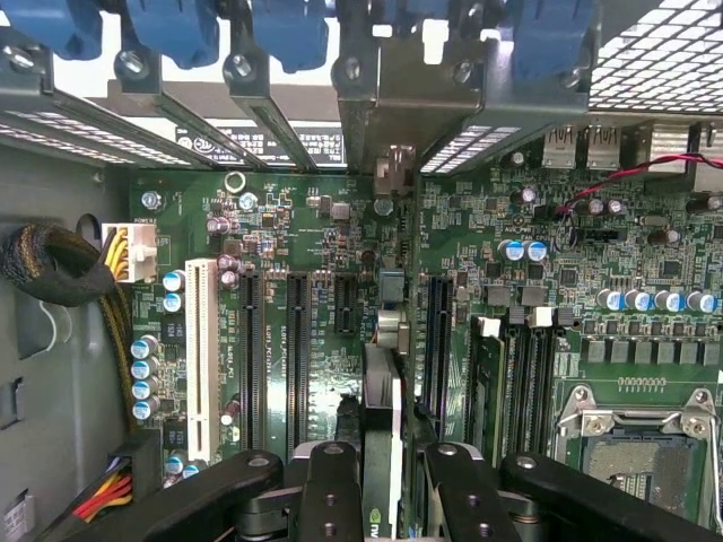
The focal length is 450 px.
Between point (653, 111) and point (22, 97), the one that lies farther from the camera is point (653, 111).
Along the viewing axis, point (633, 290) lies beyond point (598, 120) by three centimetres.
For point (124, 220) versus point (62, 340), the deeper object is point (124, 220).
The Euclidean distance from point (193, 303) to point (62, 340) measures five centimetres.
